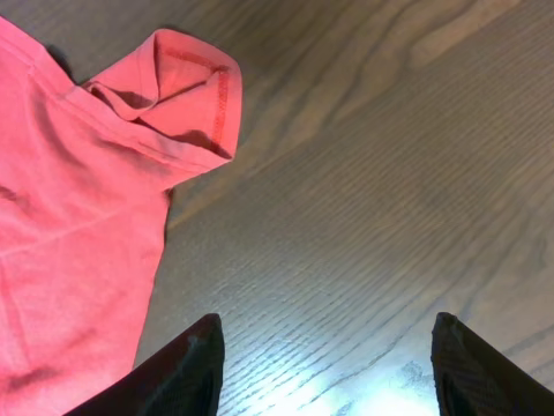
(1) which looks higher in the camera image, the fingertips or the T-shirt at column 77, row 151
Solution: the T-shirt at column 77, row 151
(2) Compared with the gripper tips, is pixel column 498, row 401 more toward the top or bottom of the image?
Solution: bottom
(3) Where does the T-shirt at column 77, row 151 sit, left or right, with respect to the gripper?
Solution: left
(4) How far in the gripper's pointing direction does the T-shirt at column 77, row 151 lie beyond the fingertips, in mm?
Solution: 183mm
